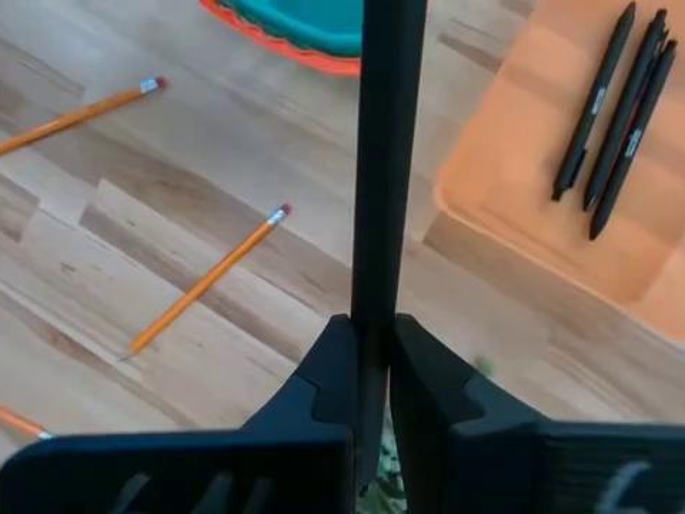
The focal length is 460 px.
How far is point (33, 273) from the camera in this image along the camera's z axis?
0.39 m

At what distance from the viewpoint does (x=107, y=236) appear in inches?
14.84

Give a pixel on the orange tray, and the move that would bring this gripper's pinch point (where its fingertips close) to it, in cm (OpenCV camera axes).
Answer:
[608,202], offset (18.3, -5.8, 22.5)

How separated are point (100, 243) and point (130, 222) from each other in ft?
0.11

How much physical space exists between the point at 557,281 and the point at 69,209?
0.39 meters

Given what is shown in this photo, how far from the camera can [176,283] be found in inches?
14.65

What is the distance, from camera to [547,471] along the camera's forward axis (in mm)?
38

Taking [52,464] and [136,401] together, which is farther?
[136,401]

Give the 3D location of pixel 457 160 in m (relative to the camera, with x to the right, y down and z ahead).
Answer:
(0.085, -0.072, 0.347)

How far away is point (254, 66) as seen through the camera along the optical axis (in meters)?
0.36

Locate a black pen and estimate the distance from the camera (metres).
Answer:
(378, 159), 0.086 metres

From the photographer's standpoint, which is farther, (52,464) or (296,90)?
(296,90)

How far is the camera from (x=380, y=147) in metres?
0.09

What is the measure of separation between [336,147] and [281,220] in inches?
2.74

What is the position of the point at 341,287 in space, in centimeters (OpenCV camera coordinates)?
(-0.1, 2.4, 35.8)

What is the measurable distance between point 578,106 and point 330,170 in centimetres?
18.6

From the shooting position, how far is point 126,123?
0.37 metres

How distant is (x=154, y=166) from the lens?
0.37m

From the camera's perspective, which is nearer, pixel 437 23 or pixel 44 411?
pixel 437 23
